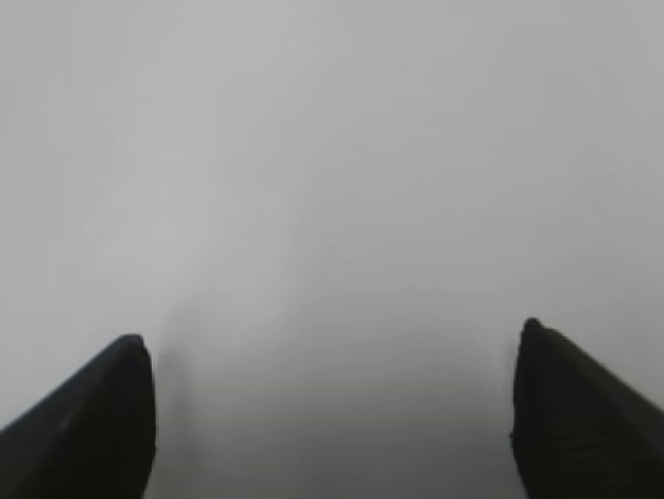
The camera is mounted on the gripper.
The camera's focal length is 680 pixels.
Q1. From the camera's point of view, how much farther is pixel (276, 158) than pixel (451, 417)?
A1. 38 mm.

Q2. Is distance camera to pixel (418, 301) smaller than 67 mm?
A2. No.

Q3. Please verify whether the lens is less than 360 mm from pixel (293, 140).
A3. Yes.

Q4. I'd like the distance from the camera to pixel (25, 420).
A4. 91 mm.

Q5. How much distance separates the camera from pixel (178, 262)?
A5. 150 mm.

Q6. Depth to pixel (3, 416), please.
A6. 131 mm.

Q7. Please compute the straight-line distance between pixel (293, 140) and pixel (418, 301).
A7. 55 mm.

